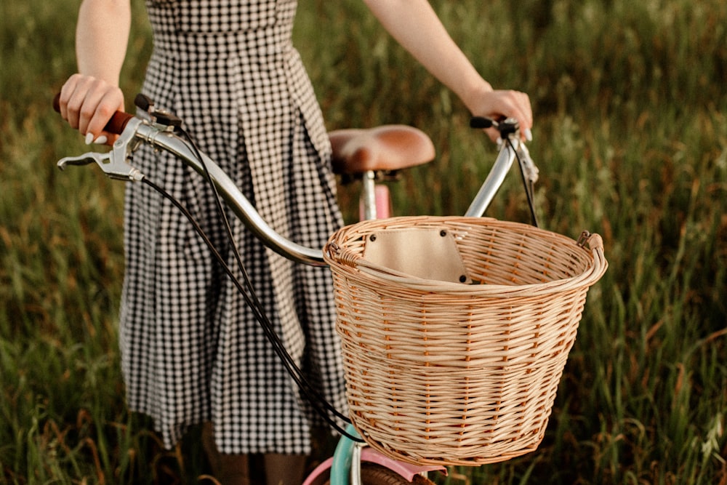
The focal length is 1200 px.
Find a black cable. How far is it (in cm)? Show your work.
Pixel: (254, 301)
Edge pixels: (180, 129), (357, 441)
Size in pixels = √((357 − 180)² + (441 − 129)²) = 359 px
Actual size ≈ 49.7 cm
Distance = focal length × actual size / size in pixels = 1200 × 49.7 / 359 = 166.1 cm
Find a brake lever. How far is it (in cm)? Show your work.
Pixel: (113, 157)
Edge pixels: (61, 169), (137, 145)
Size in pixels = √((137 − 61)² + (169 − 145)²) = 80 px
Actual size ≈ 10.9 cm
Distance = focal length × actual size / size in pixels = 1200 × 10.9 / 80 = 163.5 cm
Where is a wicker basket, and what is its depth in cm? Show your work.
Pixel: (459, 339)
Edge pixels: (350, 413), (601, 241)
Size in pixels = √((601 − 350)² + (413 − 241)²) = 304 px
Actual size ≈ 38.3 cm
Distance = focal length × actual size / size in pixels = 1200 × 38.3 / 304 = 151.2 cm
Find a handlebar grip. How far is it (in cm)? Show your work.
Pixel: (111, 123)
Edge pixels: (53, 102), (126, 124)
Size in pixels = √((126 − 53)² + (124 − 102)²) = 76 px
Actual size ≈ 10.4 cm
Distance = focal length × actual size / size in pixels = 1200 × 10.4 / 76 = 164.2 cm
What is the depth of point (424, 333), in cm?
146.1
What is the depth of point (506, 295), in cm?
140.7
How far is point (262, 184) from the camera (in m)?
2.047
